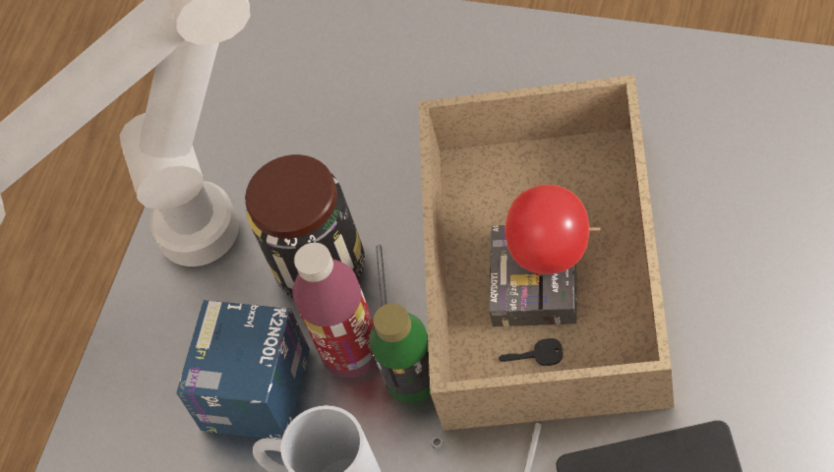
<question>From the camera, how far is the jar at (300, 215) in m? Digits only.</question>
<answer>1.45</answer>
<question>Estimate, in the real 3D scene, the distance from the jar at (300, 215) to pixel (118, 392). Give it in m. Digits only.</question>
<answer>0.25</answer>
<question>In three-dimensional space, how far apart are the box at (244, 369) and the bottle at (401, 352) in m? Digits only.</question>
<answer>0.14</answer>
<question>how far apart the key at (540, 353) and pixel (475, 332)
Give it in m. Digits only.</question>
<answer>0.06</answer>
<question>Distance from camera to the box at (244, 369): does it exceed 0.8 meters? Yes or no?</question>
<answer>yes</answer>
<question>How much distance separates the camera from the bottle at (401, 352) in m? Digits only.</question>
<answer>1.42</answer>
